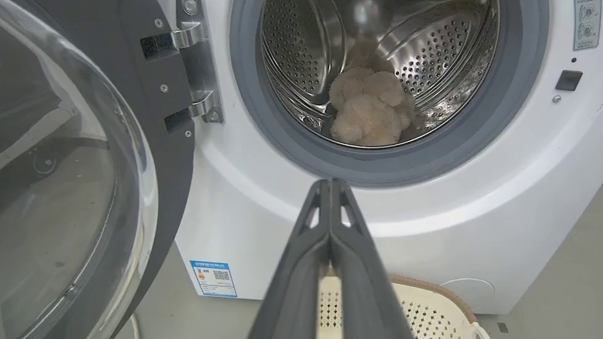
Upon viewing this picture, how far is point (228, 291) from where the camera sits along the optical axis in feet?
1.921

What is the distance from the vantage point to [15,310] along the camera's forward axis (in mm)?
258

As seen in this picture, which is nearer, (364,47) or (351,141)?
(351,141)

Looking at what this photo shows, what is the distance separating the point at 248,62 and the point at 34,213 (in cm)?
23.5

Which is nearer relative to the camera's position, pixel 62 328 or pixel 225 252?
pixel 62 328

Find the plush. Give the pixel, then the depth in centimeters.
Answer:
(370, 108), 59.8 centimeters

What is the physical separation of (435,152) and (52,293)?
43.3cm

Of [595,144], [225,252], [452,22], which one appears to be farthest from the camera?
[452,22]

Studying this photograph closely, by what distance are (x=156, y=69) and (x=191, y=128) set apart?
0.073 metres

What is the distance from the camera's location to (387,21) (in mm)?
637

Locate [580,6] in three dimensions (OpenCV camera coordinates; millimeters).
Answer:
(270, -160, 256)

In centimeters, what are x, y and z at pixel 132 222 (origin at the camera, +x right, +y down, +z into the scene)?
(-13.6, 4.3, 25.3)

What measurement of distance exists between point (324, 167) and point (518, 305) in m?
0.533

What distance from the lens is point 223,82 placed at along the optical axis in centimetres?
36.2

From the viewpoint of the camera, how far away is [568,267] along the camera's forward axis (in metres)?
0.636

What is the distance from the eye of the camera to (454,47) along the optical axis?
643mm

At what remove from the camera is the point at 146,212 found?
0.802ft

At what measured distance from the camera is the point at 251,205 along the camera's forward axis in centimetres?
44.4
